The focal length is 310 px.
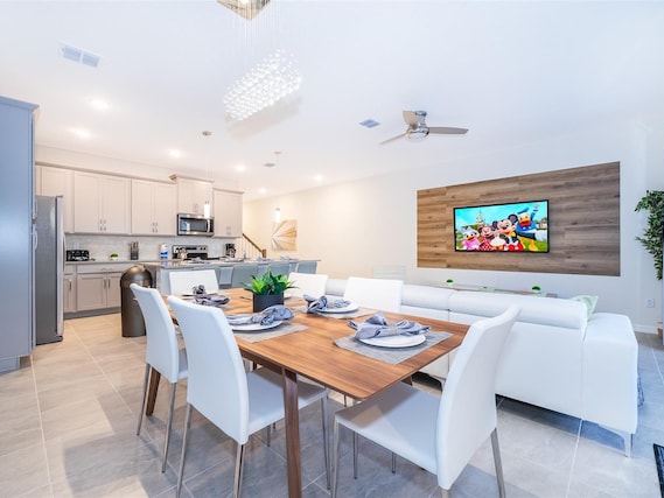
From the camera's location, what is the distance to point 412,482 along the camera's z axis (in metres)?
1.53

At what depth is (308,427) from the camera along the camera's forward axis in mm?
1982

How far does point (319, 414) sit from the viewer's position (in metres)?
2.14

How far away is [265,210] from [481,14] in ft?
25.7

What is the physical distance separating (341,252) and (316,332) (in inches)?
235

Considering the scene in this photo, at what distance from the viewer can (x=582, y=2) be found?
6.93ft

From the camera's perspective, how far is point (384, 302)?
2.24 m

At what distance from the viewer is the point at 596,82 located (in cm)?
311

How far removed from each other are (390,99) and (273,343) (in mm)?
2999

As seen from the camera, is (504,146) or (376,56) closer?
(376,56)

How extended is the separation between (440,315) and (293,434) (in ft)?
4.78

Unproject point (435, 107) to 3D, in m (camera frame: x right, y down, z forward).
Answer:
(1.17, -1.61, 3.57)

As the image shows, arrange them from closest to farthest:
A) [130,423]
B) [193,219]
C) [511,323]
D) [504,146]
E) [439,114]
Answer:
1. [511,323]
2. [130,423]
3. [439,114]
4. [504,146]
5. [193,219]

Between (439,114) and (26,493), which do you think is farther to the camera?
(439,114)

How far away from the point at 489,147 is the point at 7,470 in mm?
6101

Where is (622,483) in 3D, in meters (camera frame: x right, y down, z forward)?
(1.38, 1.12, 1.53)

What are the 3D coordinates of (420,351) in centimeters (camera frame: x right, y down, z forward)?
(34, 40, 122)

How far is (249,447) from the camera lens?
1.77 metres

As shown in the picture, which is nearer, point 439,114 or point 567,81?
point 567,81

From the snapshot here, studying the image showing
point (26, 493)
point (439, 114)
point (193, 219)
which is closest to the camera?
point (26, 493)

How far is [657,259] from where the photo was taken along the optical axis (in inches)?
151

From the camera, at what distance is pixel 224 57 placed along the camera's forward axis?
2561 millimetres

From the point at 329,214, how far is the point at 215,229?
2.74 meters
